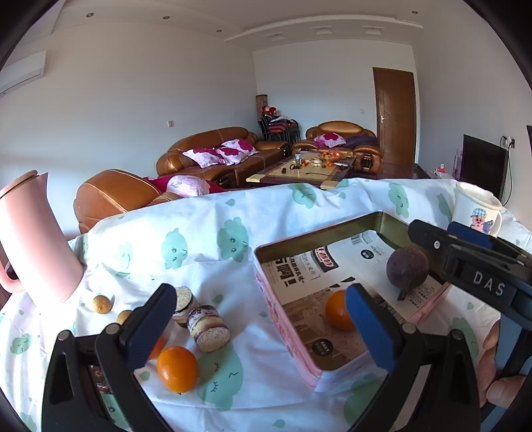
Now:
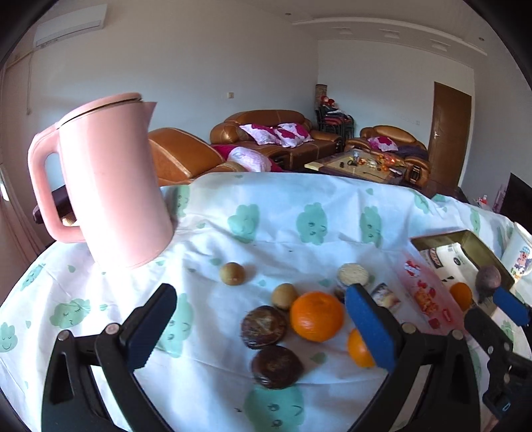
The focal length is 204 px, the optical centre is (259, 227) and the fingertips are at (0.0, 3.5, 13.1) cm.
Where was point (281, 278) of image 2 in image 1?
[134, 305]
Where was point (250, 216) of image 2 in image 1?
[126, 252]
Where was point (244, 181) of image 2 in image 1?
[123, 221]
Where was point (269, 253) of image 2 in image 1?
[137, 284]
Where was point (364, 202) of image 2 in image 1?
[224, 215]
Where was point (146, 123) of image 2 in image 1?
[42, 194]
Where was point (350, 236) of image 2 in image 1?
[209, 255]
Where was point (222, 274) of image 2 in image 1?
[93, 306]
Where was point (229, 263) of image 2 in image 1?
[97, 296]
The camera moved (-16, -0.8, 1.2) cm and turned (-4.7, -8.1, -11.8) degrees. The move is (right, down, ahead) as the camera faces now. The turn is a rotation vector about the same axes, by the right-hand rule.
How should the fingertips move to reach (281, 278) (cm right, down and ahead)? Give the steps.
Match in image 1: (134, 305)
Lens distortion: too large to triangulate
Estimated depth ≈ 21.6 cm
Right of the camera ≈ 2.4 cm
Down from the camera ≈ 5.6 cm
Offset = (right, down, depth) - fingertips = (2.4, 5.6, 21.6) - (0.0, 3.5, 13.1) = (2.4, 2.1, 8.5) cm
Between the fingers? no
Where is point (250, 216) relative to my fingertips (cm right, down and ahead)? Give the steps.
Match in image 1: (126, 252)
Lens distortion: too large to triangulate
Estimated depth ≈ 28.8 cm
Right of the camera = (x - centre x) · depth / focal length = (250 - 259) · 28.8 / 204 = -1.3 cm
Down from the camera = (y - centre y) · depth / focal length = (216 - 227) · 28.8 / 204 = -1.6 cm
Offset = (right, down, depth) - fingertips = (-1.3, -1.6, 28.8) - (0.0, 3.5, 13.1) = (-1.3, -5.1, 15.7) cm
Between the fingers? no
